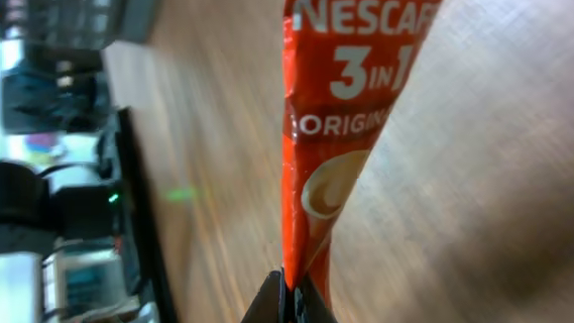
What depth would a depth sensor at the camera report for the spot at pixel <454, 223>? Roughly is fine. Tell me briefly.
Answer: The camera is 11 centimetres from the spot at pixel <454, 223>.
I'm checking: the spot at pixel <447, 206> further than 5.7 centimetres from the camera?
Answer: yes
Depth-wise, the spot at pixel <565, 89> or the spot at pixel <45, 98>: which comes first? Tell me briefly.
Answer: the spot at pixel <565, 89>
Looking at this photo, what's the depth of the spot at pixel <10, 197>? Roughly is fine. Tell me briefly.
Answer: Looks like 30 centimetres.
Can you tell how far the spot at pixel <7, 74> is from the camera? Roughly is fine. Tell me briefly.
Answer: Looks like 193 centimetres.
